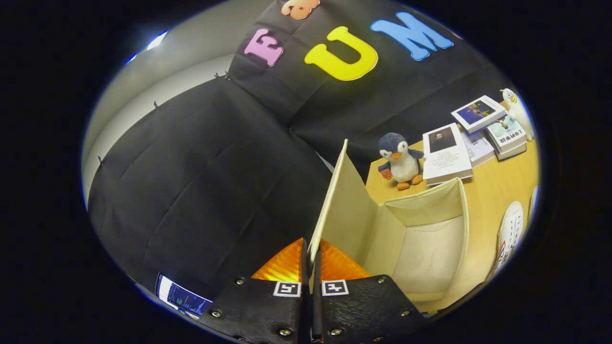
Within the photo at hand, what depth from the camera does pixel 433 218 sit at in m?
0.299

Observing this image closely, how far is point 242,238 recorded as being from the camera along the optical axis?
64.1 cm

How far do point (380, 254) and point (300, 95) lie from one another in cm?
93.4

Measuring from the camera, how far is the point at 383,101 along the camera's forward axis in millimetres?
633

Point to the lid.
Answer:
(332, 201)

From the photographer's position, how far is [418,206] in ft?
0.968

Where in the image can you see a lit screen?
[182, 298]

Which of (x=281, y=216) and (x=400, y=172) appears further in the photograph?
(x=281, y=216)

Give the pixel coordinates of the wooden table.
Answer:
[497, 191]

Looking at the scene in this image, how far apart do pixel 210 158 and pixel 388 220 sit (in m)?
0.786

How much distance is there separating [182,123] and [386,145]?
0.965m

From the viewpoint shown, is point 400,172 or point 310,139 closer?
point 400,172

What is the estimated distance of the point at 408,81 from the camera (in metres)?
0.476

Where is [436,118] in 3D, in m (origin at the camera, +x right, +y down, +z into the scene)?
(0.632, -0.341, 0.535)

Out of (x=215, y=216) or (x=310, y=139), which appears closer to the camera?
(x=215, y=216)

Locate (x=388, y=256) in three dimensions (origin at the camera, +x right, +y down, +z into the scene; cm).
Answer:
(18.6, 21.4, 29.6)

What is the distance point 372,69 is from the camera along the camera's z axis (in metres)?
0.517

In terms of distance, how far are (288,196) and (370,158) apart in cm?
57.3

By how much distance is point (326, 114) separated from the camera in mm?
842

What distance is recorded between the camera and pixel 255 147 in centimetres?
81.8
